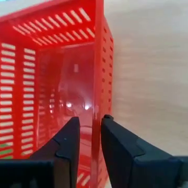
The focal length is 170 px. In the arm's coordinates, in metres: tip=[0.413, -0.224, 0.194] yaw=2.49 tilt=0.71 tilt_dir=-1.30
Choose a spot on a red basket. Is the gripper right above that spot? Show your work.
Red basket: pixel (45, 78)
Where the gripper would land: (117, 118)
Offset right in the picture ≈ -0.085 m
Offset up in the picture ≈ 0.041 m
Picture right, in the arm's axes = (cos(yaw), sin(yaw)) = (cos(2.49), sin(2.49)) = (-0.795, 0.606)
Picture up, in the arm's axes = (-sin(yaw), cos(yaw)) = (-0.606, -0.795)
Move = offset right × picture right + offset up × picture up = -0.085 × (-0.795, 0.606) + 0.041 × (-0.606, -0.795) = (0.043, -0.084) m
New position = tip + move = (0.413, -0.224) + (0.043, -0.084) = (0.456, -0.308) m
Distance to move = √(0.043² + (-0.084)²) = 0.094 m
Lined up (within 0.02 m)? 0.094 ≥ 0.02, so no
